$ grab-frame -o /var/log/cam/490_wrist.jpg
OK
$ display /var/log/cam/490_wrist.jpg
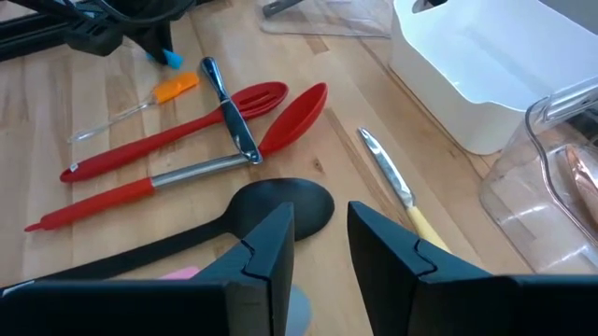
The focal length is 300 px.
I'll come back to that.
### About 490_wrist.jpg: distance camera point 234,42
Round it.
44 cm.

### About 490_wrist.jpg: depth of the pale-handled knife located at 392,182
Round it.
31 cm.

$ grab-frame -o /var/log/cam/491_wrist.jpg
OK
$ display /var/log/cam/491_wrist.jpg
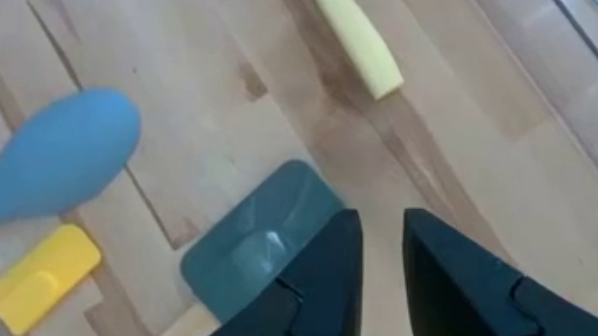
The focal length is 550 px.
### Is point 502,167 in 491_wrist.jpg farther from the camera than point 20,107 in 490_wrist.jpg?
No.

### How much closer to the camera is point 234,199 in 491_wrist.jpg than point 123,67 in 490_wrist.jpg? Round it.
14 cm.

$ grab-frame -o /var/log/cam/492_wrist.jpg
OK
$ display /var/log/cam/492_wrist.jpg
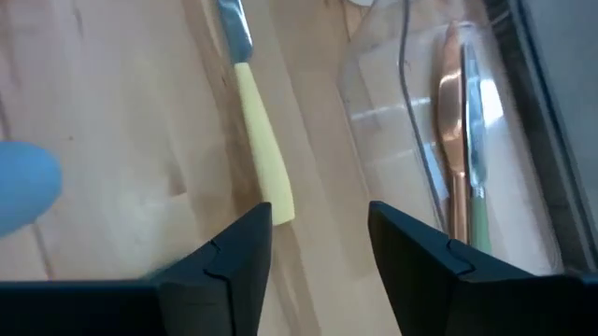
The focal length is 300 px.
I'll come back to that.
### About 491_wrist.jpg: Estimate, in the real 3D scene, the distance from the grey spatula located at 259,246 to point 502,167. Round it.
13 cm.

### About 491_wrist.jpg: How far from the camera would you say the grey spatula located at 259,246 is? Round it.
28 cm.

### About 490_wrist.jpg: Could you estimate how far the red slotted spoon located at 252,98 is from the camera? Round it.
37 cm.

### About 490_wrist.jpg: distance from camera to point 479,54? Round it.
39 cm.

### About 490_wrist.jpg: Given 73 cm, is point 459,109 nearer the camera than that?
Yes.

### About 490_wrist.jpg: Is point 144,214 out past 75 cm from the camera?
No.

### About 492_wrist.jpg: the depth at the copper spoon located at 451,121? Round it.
23 cm.

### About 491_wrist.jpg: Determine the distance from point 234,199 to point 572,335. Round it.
24 cm.

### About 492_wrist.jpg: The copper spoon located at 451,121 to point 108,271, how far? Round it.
26 cm.

